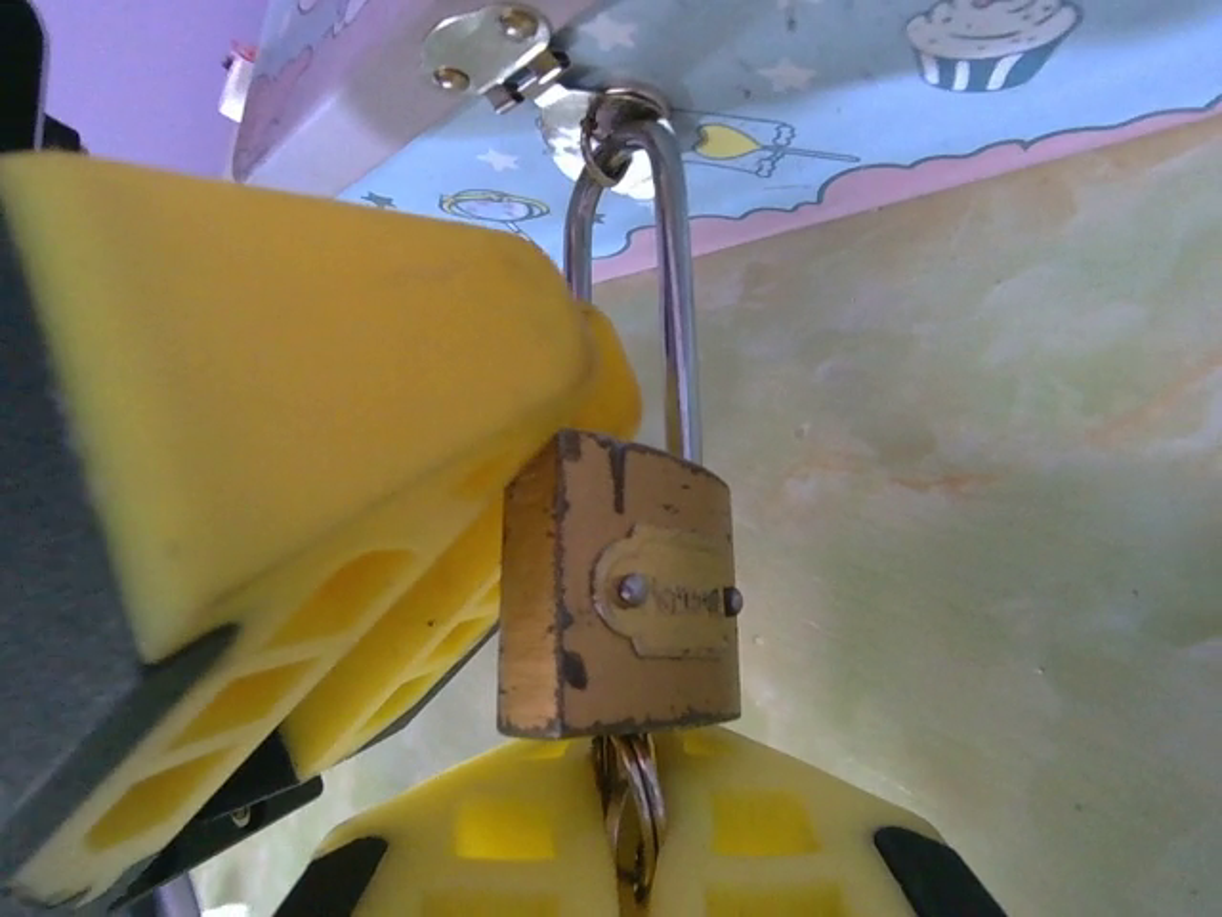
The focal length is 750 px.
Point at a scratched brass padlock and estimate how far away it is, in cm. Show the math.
Pixel: (621, 600)
Edges: (619, 442), (619, 732)
Size in the image = 732 - 442 = 290 px
Physical size ~ 2.6 cm
Depth = focal length * physical size / size in the image = 750 * 2.6 / 290 = 6.7 cm
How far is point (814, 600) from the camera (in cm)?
11.6
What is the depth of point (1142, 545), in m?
0.086
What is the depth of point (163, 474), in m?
0.044
